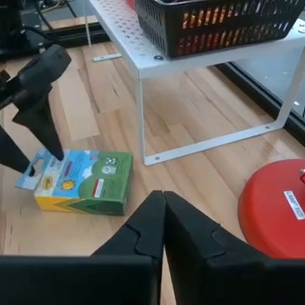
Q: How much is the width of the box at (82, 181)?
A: 7.5 centimeters
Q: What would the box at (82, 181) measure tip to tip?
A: 12.2 centimeters
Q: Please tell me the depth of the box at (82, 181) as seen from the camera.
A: 29.8 centimeters
